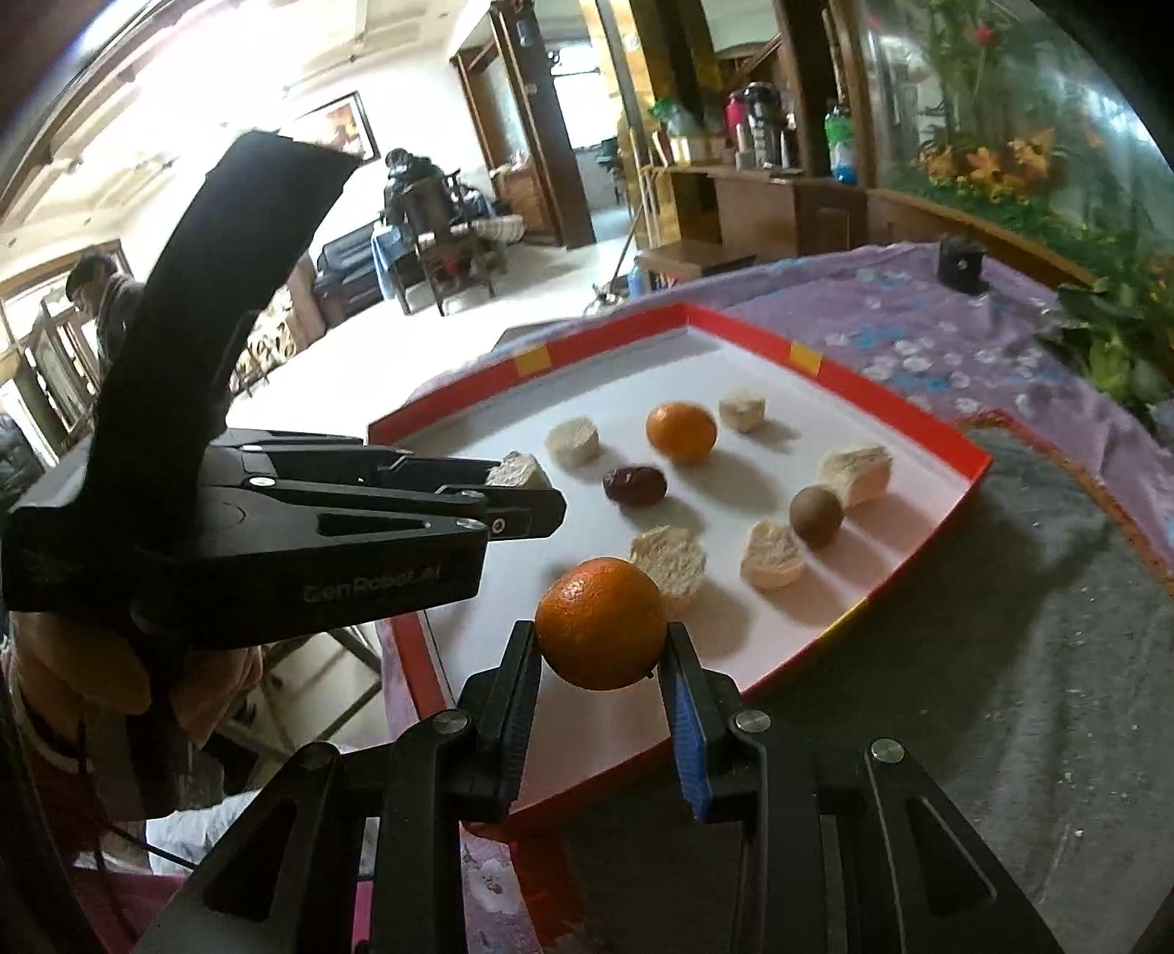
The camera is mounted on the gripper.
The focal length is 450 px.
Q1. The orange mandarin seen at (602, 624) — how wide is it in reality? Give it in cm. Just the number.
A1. 3.3

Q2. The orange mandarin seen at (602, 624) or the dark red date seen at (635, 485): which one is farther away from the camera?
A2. dark red date

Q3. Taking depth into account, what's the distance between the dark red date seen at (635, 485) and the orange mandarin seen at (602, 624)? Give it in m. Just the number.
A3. 0.106

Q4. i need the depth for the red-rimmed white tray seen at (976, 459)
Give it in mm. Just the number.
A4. 161

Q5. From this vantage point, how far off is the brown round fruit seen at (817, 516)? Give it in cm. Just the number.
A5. 16.4

